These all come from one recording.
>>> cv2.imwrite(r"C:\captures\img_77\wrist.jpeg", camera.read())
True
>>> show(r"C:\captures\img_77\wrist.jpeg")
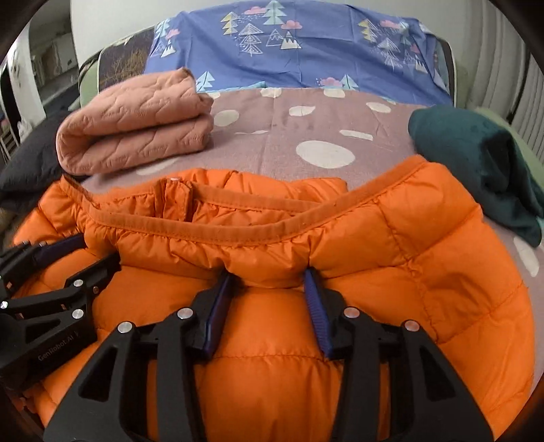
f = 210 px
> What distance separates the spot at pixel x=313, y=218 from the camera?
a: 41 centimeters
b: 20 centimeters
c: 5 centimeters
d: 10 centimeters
d
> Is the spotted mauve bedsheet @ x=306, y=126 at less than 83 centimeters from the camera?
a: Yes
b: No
a
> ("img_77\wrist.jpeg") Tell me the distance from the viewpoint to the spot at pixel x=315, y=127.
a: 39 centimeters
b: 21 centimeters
a
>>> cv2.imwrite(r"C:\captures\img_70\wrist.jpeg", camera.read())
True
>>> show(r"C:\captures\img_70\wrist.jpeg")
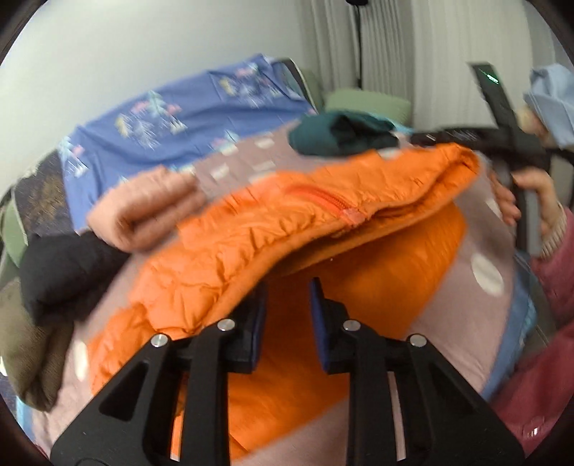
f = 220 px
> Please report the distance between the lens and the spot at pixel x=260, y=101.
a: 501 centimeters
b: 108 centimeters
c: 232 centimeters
b
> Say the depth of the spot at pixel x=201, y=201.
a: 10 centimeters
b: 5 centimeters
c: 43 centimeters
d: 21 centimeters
c
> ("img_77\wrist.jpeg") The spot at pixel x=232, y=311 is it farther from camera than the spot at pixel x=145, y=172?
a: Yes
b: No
b
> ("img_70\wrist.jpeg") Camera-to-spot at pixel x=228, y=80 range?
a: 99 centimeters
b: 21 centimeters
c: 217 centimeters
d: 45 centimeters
a
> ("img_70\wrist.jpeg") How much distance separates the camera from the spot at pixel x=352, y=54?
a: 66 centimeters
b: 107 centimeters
b
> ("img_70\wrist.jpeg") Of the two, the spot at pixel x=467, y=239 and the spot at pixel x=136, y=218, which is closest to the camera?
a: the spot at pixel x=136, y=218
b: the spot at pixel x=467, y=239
b
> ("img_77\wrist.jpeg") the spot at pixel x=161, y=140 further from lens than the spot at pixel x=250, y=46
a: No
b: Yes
a
